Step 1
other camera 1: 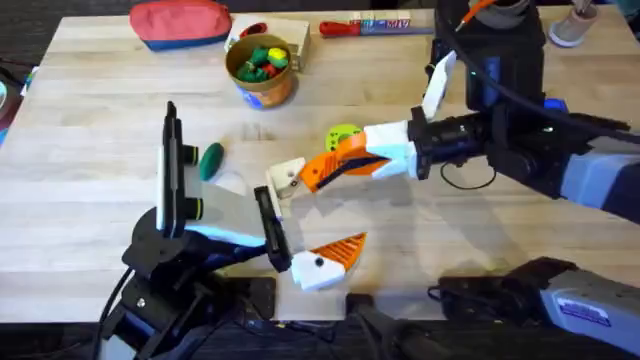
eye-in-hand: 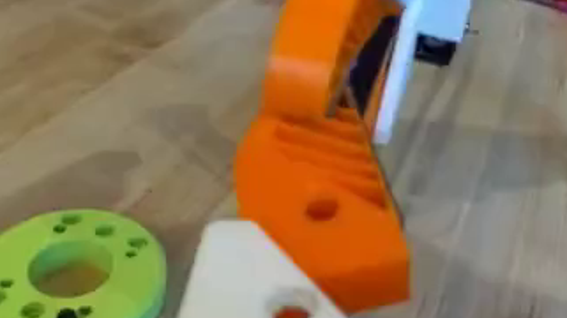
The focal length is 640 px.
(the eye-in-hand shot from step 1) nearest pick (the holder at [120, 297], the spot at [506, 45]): the holder at [120, 297]
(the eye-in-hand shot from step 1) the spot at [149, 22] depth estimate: 58.9 cm
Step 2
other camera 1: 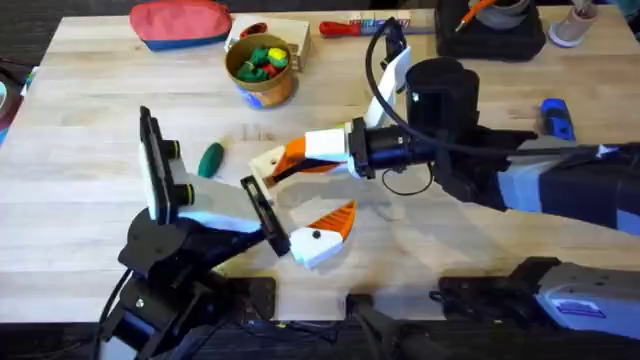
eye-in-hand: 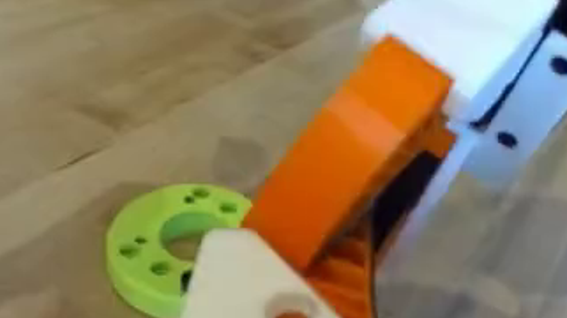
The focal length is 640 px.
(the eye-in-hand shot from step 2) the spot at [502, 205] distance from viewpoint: 44.9 cm
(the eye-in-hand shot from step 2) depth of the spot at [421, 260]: 39.3 cm
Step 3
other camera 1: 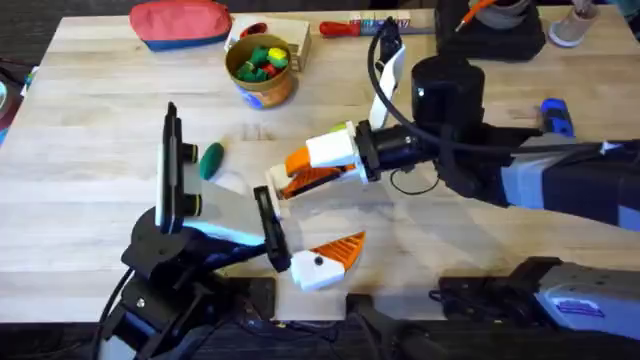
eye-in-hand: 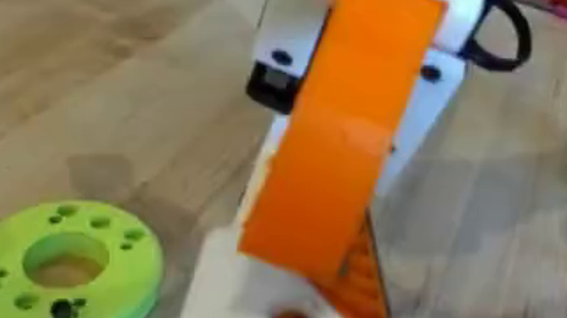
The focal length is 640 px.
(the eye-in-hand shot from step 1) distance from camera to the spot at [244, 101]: 50.8 cm
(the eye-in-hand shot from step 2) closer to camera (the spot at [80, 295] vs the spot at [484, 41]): the spot at [484, 41]
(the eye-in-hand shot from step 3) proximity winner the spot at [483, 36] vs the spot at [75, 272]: the spot at [75, 272]
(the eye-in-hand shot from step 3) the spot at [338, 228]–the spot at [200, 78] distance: 42.7 cm
